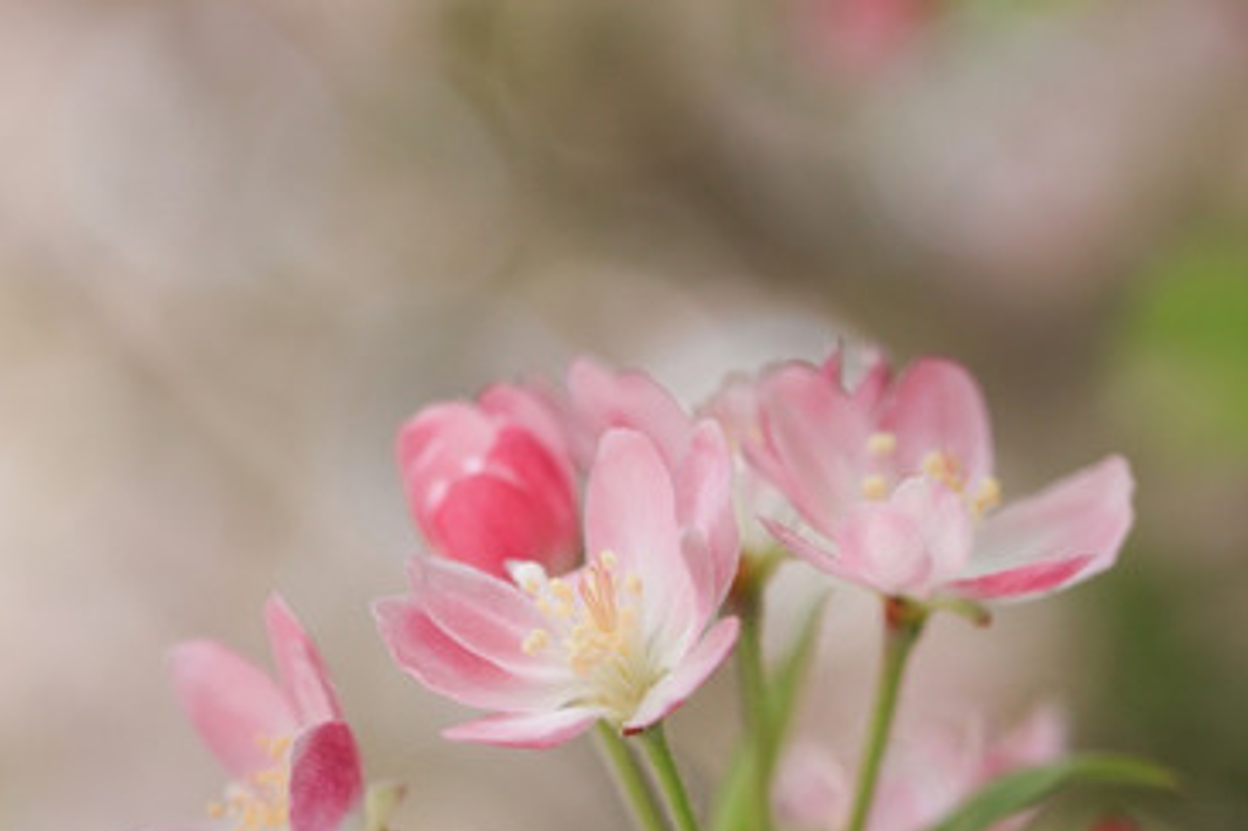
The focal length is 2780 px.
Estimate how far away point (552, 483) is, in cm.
27.5
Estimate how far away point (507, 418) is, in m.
0.276
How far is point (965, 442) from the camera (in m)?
0.296
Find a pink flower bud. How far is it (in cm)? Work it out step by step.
Location: (494, 480)
Endpoints: (429, 408), (569, 565)
Apparent size = sqrt((569 - 429)^2 + (565 - 408)^2) = 210 px
True size: about 2.1 cm
Distance = focal length * true size / apparent size = 2780 * 2.1 / 210 = 27.8 cm
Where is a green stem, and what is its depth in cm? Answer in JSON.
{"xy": [863, 801], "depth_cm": 28.5}
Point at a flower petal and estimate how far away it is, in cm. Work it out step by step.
Location: (641, 528)
Endpoints: (606, 432), (678, 637)
Apparent size = sqrt((678 - 606)^2 + (637 - 432)^2) = 217 px
True size: about 2.0 cm
Distance = focal length * true size / apparent size = 2780 * 2.0 / 217 = 25.6 cm
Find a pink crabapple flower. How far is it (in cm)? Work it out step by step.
Location: (928, 490)
Endpoints: (760, 432), (1116, 555)
Apparent size = sqrt((1116 - 760)^2 + (555 - 432)^2) = 377 px
True size: about 3.8 cm
Distance = focal length * true size / apparent size = 2780 * 3.8 / 377 = 28.0 cm
